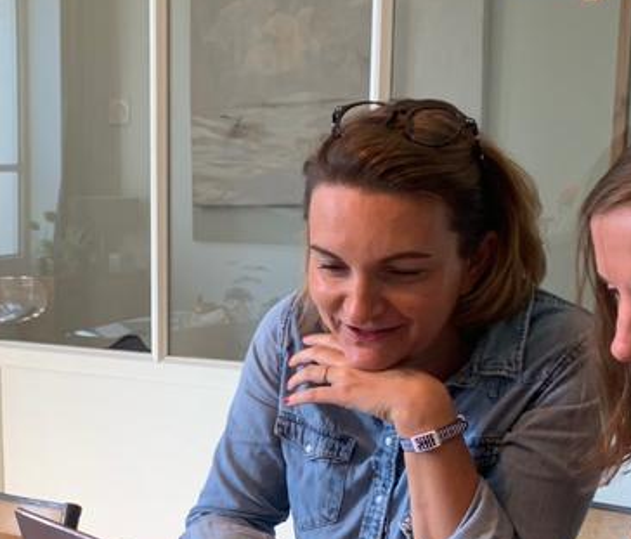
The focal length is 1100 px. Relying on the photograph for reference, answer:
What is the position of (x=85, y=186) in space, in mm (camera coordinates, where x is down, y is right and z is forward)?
(-224, -624, 2987)

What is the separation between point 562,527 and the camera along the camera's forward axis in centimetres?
128

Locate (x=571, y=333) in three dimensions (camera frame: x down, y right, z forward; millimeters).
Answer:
(81, 318, 1386)

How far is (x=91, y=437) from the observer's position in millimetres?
2970

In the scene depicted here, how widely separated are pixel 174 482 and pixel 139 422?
0.19m

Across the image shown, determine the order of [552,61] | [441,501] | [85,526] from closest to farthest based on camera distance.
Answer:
[441,501] → [552,61] → [85,526]

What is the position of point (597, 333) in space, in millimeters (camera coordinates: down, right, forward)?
(67, 287, 1139)

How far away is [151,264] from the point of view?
114 inches

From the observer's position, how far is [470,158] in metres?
1.39

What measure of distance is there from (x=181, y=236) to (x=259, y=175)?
0.27m

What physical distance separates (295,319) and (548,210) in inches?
44.5

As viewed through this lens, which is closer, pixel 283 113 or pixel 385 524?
pixel 385 524

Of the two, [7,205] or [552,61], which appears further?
[7,205]

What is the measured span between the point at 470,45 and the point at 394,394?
4.65 ft

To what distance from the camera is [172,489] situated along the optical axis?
9.39 feet

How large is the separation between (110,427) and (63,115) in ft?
2.80

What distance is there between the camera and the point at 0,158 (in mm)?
3076

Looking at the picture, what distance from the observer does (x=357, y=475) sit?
4.62 ft

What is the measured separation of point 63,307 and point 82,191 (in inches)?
12.8

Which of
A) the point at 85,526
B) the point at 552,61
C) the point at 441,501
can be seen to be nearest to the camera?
the point at 441,501

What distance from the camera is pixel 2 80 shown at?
120 inches

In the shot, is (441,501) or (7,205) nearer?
(441,501)

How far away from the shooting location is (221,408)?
2.80m
